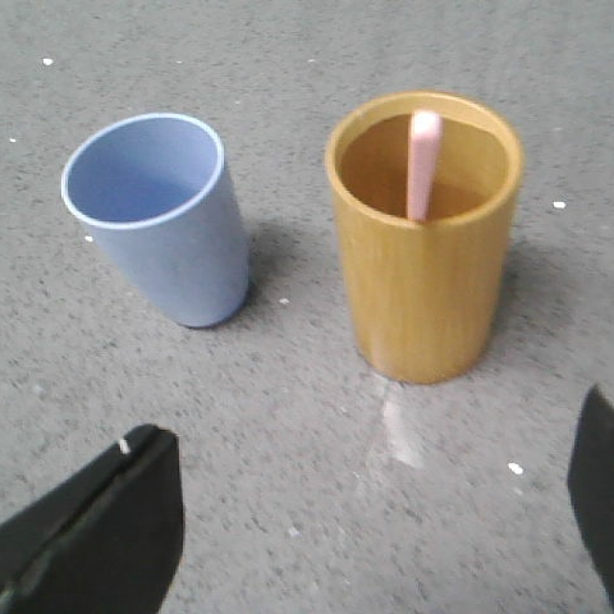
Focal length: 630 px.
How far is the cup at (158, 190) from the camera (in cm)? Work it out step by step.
Actual span ~ 11.4 cm
Edges: (105, 129), (246, 292)
Apparent span = sqrt((246 - 105)**2 + (292 - 129)**2) = 216 px
Depth = focal length * actual span / apparent span = 630 * 11.4 / 216 = 33.2 cm
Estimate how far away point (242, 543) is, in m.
0.30
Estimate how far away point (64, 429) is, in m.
0.35
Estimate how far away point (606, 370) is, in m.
0.34
